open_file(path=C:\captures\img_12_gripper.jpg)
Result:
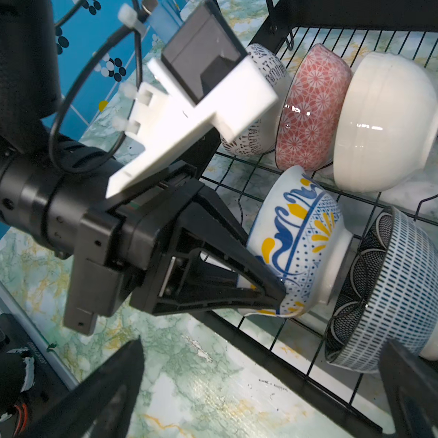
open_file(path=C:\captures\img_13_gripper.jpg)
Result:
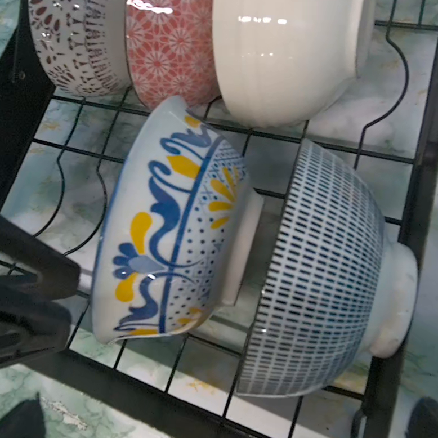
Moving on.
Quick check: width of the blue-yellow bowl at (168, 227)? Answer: Around 5.2 centimeters, I'd say.
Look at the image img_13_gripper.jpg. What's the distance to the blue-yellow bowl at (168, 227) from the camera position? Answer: Somewhere near 14.7 centimeters.
